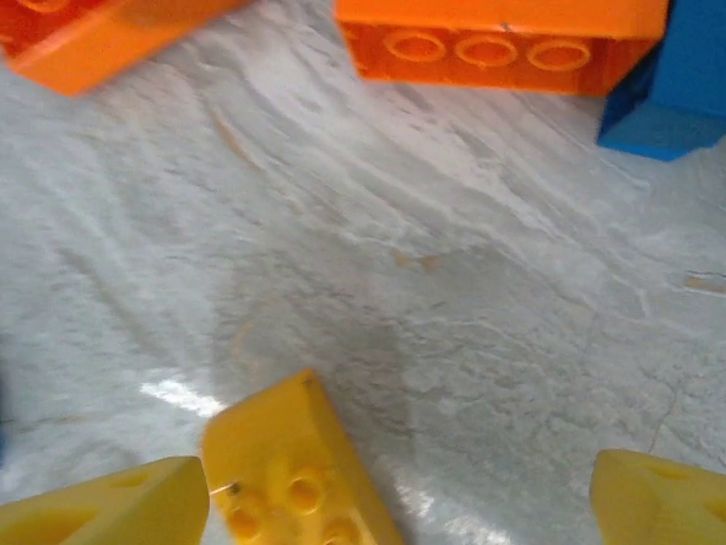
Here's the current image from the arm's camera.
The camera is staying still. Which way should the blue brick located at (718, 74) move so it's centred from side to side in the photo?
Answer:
Left.
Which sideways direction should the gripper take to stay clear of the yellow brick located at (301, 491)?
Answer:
Right.
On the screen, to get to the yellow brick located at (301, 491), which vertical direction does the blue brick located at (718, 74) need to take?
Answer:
Down.
